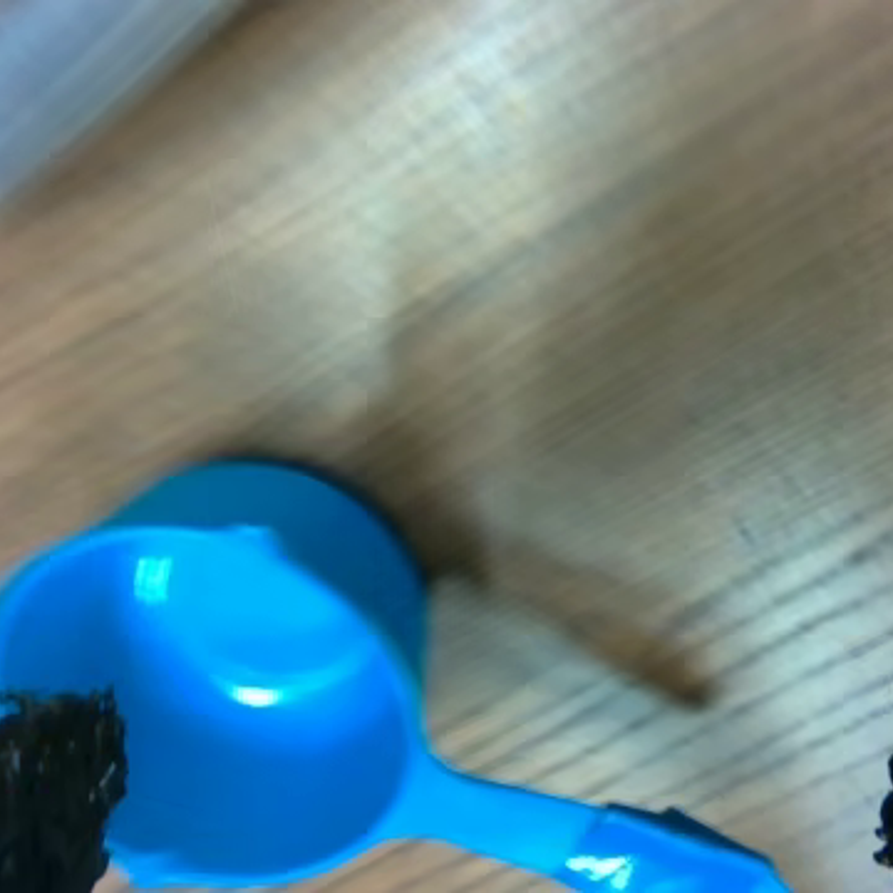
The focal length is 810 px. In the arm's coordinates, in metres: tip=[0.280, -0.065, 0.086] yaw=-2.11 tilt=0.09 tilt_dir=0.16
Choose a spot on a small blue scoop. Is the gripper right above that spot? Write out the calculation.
Small blue scoop: at (231, 606)
Going straight down, the gripper lands at: (546, 448)
Error right in the picture: about -0.076 m
Error up in the picture: about -0.039 m
Picture right, in the arm's axes = (cos(yaw), sin(yaw)) = (cos(-2.11), sin(-2.11)) = (-0.513, -0.858)
Picture up, in the arm's axes = (-sin(yaw), cos(yaw)) = (0.858, -0.513)
Move = error right * picture right + error up * picture up = -0.076 * (-0.513, -0.858) + (-0.039) * (0.858, -0.513) = (0.006, 0.085) m
Target = tip + move = (0.280, -0.065) + (0.006, 0.085) = (0.286, 0.020) m
Length of the move = sqrt(0.006^2 + 0.085^2) = 0.085 m
Lined up (within 0.02 m)? 0.085 >= 0.02, so no
